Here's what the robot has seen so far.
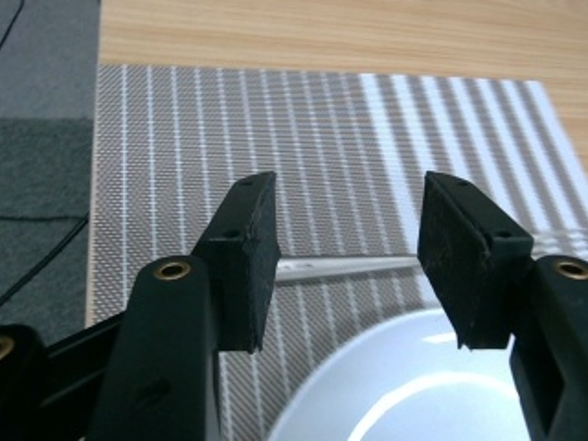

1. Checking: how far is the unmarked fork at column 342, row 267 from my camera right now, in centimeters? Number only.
20.4
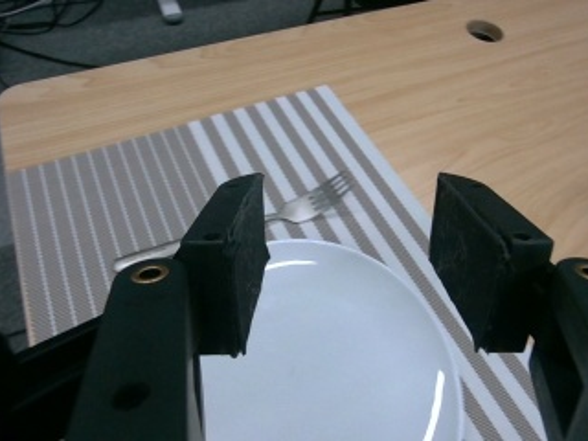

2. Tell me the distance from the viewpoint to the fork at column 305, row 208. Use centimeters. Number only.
33.4
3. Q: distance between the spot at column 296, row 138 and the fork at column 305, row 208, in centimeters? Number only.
8.3
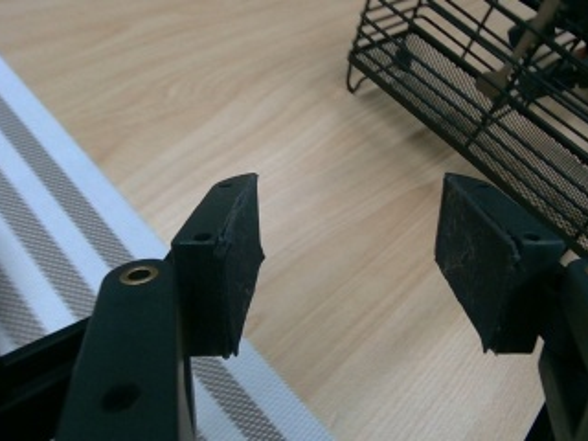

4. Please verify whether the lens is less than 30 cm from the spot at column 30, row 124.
Yep
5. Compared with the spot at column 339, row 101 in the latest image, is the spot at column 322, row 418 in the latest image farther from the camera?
Nope
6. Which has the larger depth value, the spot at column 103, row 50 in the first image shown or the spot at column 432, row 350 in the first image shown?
spot at column 103, row 50 in the first image shown
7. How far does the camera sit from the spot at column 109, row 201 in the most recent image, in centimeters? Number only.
21.6
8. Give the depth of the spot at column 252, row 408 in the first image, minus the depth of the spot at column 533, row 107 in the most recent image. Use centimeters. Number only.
-16.3
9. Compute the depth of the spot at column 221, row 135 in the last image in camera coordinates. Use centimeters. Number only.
25.5
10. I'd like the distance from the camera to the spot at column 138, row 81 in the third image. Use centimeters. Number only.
27.0
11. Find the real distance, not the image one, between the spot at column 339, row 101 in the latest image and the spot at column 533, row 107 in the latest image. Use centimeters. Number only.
18.5
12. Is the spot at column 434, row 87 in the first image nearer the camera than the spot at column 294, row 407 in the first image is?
Nope
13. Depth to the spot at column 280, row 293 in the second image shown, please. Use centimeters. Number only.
29.2
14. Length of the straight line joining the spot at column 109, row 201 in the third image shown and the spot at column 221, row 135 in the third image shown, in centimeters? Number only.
7.7
